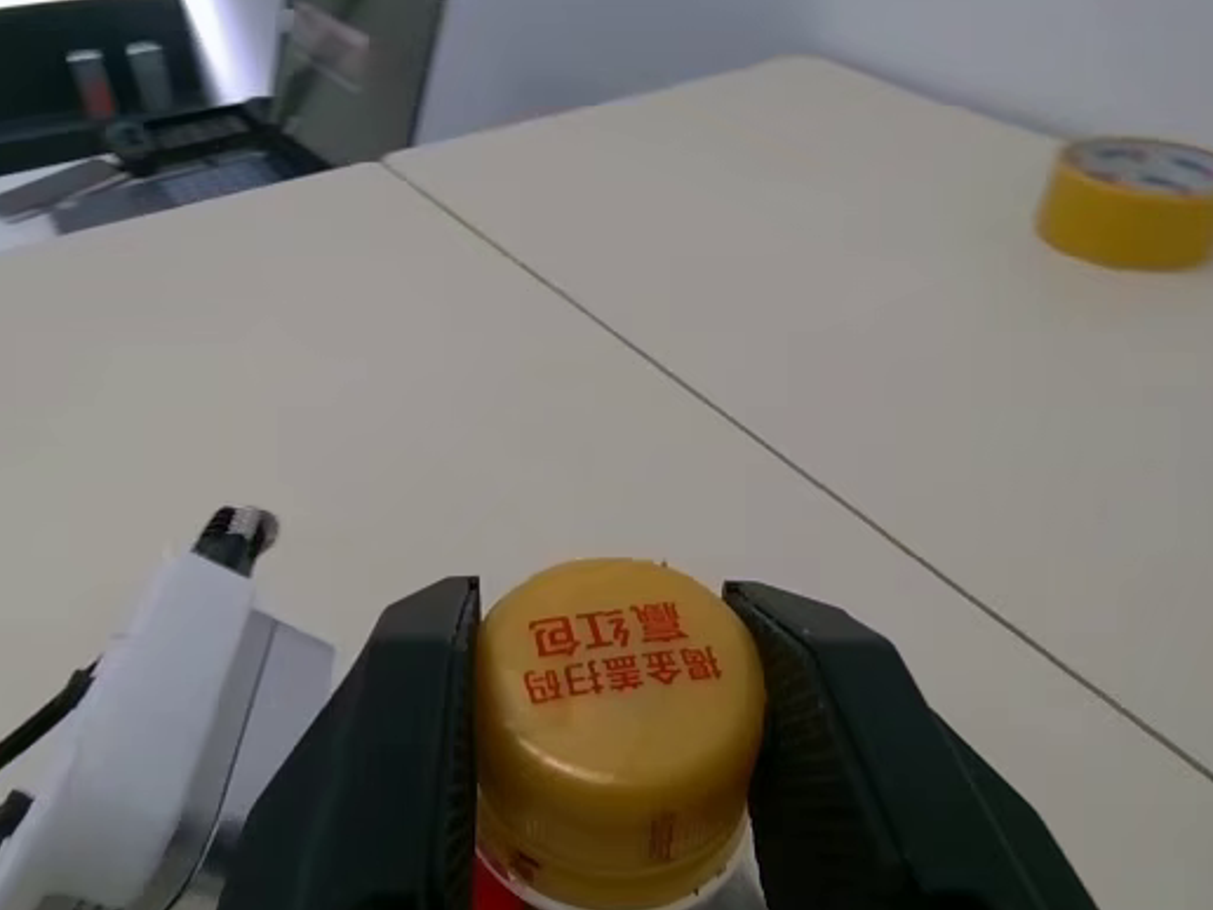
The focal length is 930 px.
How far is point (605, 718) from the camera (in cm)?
7.9
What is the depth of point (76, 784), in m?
0.09
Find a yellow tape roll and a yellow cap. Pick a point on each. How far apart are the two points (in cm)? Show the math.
Yellow tape roll: pixel (1127, 203), depth ≈ 44.8 cm
Yellow cap: pixel (621, 685), depth ≈ 8.1 cm
Offset across the image ≈ 33.9 cm
Depth offset = 44.8 - 8.1 = 36.7 cm
Straight-line distance = sqrt(offset across the image^2 + depth offset^2) = sqrt(33.9^2 + 36.7^2) = 50.0 cm
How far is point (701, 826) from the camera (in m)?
0.08
